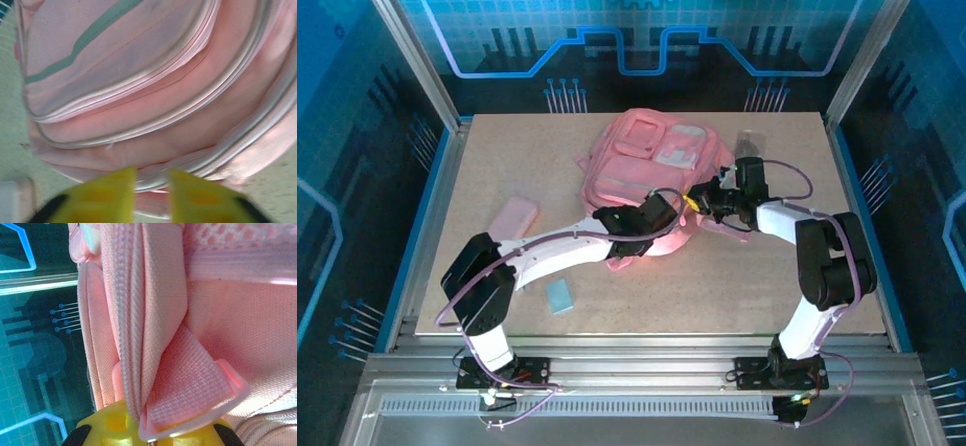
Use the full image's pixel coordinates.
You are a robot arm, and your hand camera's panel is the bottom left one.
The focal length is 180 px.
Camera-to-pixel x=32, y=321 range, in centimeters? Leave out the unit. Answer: 70.7
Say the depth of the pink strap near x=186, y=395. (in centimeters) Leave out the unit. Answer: 6.4
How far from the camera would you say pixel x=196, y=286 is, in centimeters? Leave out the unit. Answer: 7.1
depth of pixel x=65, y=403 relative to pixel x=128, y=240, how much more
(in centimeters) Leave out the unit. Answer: 65.9
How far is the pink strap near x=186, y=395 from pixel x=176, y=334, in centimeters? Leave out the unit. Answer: 2.4
